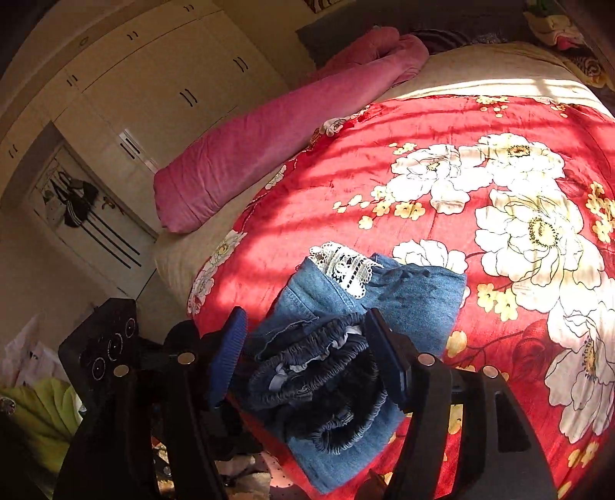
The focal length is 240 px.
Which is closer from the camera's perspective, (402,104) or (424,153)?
(424,153)

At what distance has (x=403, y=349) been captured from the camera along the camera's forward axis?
0.08 m

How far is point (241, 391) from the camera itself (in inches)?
6.93

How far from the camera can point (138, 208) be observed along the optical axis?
1883 millimetres

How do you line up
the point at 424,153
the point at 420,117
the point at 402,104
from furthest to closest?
the point at 402,104
the point at 420,117
the point at 424,153

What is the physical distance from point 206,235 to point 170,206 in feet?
0.58

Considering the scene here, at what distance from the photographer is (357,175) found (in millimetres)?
381

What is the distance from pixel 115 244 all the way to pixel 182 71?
2.10 metres

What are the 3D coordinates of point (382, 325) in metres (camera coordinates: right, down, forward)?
(0.035, 0.032, 0.099)

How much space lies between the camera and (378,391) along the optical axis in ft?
0.44

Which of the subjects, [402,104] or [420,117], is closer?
[420,117]

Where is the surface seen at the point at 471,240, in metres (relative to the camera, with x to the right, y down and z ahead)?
(0.177, -0.013, 0.205)

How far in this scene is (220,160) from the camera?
0.65m

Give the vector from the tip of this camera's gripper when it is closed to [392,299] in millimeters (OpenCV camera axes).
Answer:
(74, 3, 64)

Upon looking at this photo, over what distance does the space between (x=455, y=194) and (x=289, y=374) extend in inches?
10.76

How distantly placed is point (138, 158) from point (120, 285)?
1.57 meters

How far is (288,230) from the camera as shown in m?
0.41

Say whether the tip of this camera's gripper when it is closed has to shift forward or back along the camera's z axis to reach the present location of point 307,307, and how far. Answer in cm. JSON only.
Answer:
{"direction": "forward", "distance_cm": 9.1}

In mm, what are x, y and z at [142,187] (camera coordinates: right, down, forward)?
(-1598, -643, 1851)

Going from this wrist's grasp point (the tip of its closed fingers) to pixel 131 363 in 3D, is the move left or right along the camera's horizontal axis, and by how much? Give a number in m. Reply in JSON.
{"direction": "left", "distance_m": 0.148}

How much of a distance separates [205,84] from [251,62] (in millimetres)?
682

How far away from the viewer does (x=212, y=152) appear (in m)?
0.65

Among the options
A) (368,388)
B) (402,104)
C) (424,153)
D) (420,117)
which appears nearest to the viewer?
(368,388)

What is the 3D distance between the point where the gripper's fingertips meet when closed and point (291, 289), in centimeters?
12.0

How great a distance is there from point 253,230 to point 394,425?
43.2cm

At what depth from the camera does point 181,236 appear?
807 mm

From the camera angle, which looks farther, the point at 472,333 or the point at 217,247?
the point at 217,247
